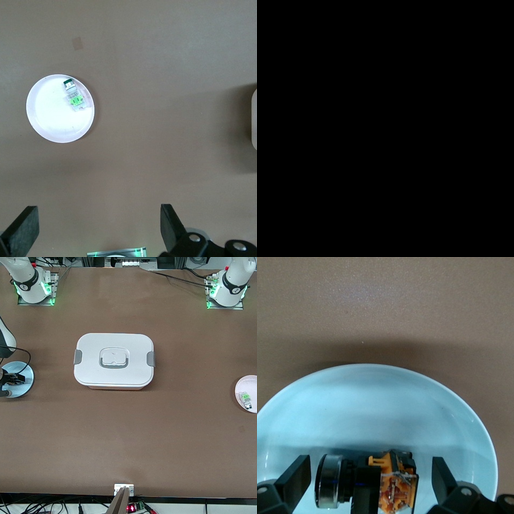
The camera sees the plate located at (56, 115) at a depth of 564 millimeters.
The straight-line distance between the spot at (42, 71) and the spot at (196, 106) is 424 millimeters.
The range from the camera to the component located at (73, 96) is 526 millimeters.
From where the picture was taken, the spot at (196, 106) is about 577 millimeters away.
The picture puts the spot at (42, 71) at a depth of 539 millimeters.
Judging by eye, the spot at (9, 152) is 583 millimeters from the camera.
